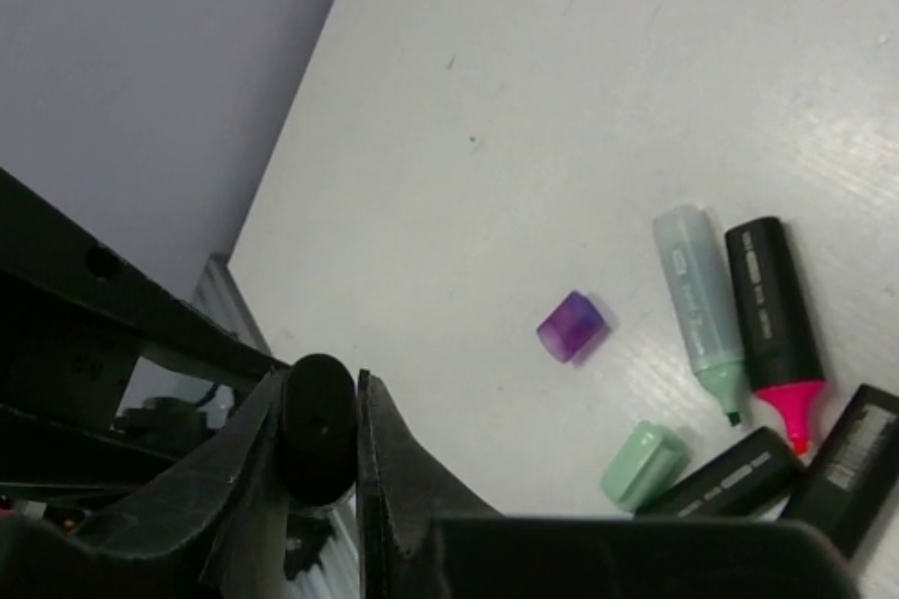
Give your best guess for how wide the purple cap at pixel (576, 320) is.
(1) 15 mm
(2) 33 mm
2
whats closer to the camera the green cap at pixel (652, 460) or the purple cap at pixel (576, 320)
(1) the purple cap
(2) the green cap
2
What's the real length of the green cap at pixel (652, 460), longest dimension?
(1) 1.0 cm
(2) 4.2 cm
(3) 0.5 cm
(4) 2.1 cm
2
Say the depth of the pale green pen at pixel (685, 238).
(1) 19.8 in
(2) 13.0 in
2
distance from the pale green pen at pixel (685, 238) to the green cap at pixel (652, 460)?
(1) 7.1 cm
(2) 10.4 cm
2
